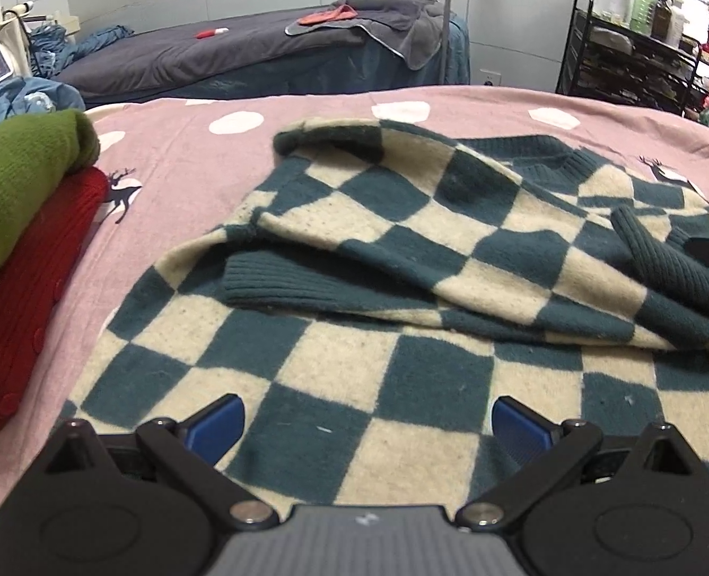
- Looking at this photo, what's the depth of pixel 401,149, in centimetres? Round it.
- About 27 cm
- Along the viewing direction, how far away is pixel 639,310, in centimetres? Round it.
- About 18 cm
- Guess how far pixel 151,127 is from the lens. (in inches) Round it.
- About 18 in
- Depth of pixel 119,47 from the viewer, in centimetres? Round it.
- About 122 cm
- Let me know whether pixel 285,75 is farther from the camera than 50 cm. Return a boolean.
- True
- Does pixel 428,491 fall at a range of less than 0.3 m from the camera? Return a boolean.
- True
